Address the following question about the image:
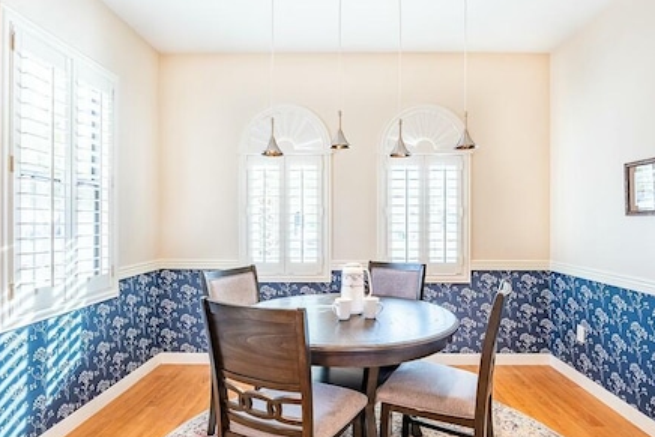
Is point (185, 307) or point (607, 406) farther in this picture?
point (185, 307)

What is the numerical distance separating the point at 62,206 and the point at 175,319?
5.38ft

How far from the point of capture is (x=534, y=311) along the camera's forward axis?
3844mm

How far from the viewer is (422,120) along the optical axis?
393 centimetres

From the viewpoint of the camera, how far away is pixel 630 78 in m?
2.86

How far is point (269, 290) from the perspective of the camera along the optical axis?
3.95 metres

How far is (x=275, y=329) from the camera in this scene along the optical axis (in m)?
1.58

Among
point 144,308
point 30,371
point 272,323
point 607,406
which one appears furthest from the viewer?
point 144,308

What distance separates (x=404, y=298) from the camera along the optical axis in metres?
3.04

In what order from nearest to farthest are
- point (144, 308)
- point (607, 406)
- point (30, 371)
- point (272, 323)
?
point (272, 323)
point (30, 371)
point (607, 406)
point (144, 308)

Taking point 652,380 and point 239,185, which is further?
point 239,185

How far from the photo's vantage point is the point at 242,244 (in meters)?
3.97

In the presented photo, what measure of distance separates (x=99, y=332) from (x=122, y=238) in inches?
29.3

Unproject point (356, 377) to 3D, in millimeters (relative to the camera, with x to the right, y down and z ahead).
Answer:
(155, 830, 2211)

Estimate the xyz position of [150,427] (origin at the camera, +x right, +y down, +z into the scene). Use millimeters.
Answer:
(-1137, 1351, 2795)

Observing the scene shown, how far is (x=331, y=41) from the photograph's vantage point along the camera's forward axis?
373cm

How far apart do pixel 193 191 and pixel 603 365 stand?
12.1 feet

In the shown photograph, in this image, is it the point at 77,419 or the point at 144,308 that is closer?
the point at 77,419

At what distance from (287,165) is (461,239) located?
5.70 ft

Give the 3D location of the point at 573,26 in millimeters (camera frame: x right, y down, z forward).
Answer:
(1981, -1548, 3380)

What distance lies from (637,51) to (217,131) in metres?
3.36

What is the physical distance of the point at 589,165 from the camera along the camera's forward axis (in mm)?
3336

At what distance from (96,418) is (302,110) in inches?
114
